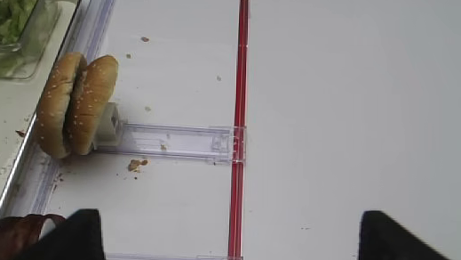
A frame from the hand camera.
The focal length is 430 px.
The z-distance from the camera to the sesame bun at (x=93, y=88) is 34.0 cm.
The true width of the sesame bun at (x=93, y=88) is 2.7 cm.
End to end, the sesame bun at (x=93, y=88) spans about 8.1 cm.
